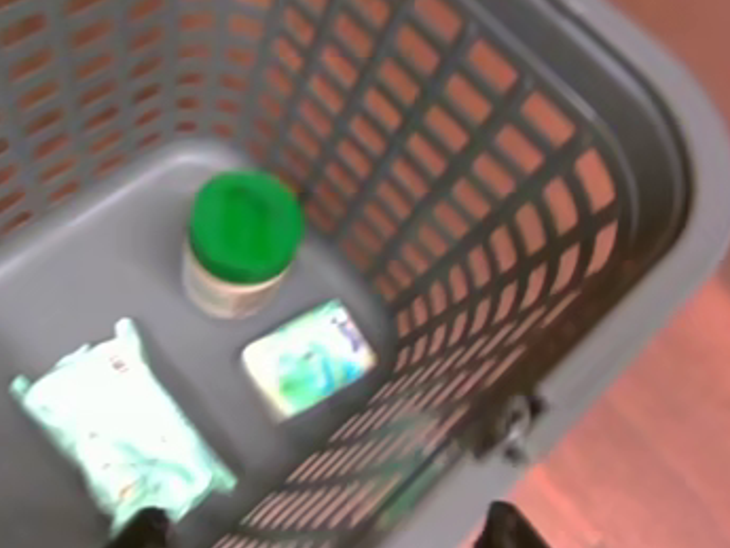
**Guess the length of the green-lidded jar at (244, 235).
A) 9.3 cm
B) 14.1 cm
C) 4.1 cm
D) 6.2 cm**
A

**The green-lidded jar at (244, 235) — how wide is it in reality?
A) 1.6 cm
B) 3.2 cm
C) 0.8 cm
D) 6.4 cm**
D

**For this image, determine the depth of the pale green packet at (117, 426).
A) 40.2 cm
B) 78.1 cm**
A

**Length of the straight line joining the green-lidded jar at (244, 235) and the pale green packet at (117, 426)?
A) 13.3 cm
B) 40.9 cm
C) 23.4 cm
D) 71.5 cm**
A

